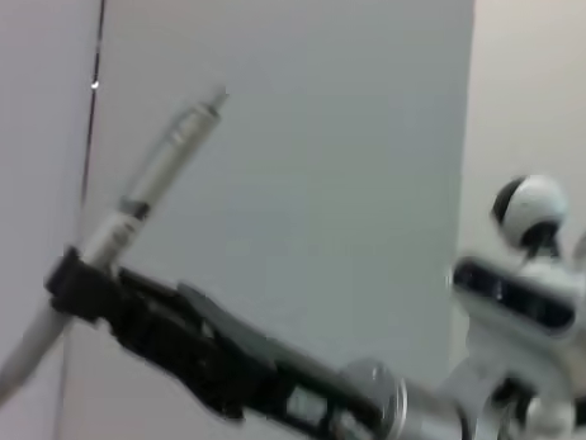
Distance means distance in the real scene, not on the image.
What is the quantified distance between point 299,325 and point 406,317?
0.392 ft

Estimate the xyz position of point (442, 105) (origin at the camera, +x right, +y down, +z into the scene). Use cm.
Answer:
(16.8, -12.8, 87.3)

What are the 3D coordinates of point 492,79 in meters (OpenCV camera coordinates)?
(0.287, -0.202, 1.118)

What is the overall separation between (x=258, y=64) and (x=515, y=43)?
17.47 inches

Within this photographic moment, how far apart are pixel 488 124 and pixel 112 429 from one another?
65.5cm

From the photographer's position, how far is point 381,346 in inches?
34.18

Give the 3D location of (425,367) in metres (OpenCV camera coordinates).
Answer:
(0.151, 0.168, 0.877)

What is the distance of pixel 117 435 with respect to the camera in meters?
0.901

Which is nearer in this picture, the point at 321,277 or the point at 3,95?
the point at 3,95

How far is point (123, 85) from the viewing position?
863 millimetres

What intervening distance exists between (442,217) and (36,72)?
450 mm

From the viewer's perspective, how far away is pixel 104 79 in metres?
0.871

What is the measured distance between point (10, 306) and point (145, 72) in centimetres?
29.2

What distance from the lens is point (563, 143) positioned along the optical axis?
1134mm

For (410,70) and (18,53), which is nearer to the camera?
(18,53)

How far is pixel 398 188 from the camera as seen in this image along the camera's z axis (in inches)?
34.10

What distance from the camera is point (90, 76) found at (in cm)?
88.0

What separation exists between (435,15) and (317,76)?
0.486 ft

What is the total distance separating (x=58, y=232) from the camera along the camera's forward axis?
0.849m

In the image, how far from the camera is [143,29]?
868 millimetres

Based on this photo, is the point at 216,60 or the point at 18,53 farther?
the point at 216,60
